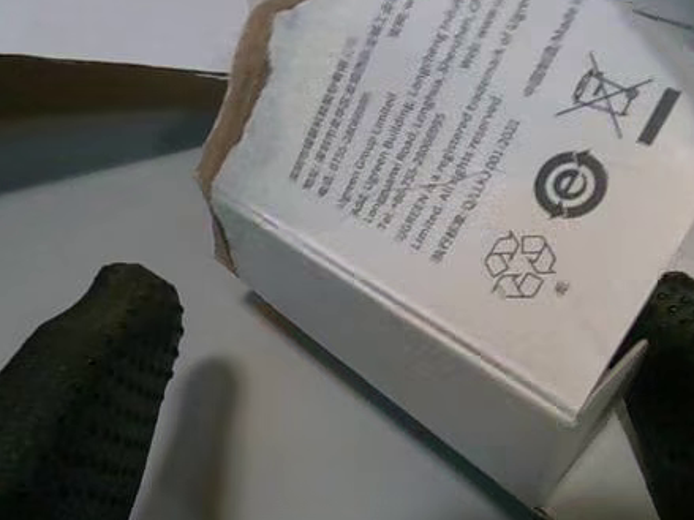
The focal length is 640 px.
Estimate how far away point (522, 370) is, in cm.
7.3
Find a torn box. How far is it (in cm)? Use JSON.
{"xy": [465, 177], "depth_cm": 7.7}
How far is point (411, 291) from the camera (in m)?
0.078
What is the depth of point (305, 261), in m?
0.086
